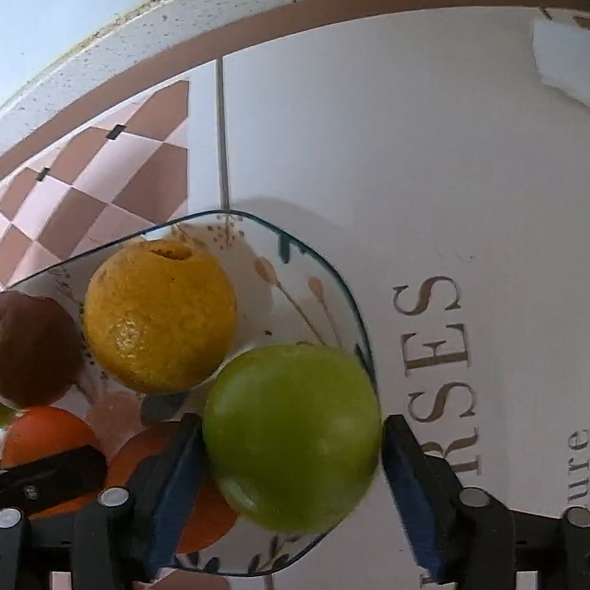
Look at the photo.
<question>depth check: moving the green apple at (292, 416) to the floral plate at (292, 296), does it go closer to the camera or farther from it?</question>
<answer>farther</answer>
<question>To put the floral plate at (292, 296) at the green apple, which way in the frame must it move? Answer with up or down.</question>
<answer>down</answer>
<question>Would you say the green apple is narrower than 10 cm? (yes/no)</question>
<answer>yes</answer>
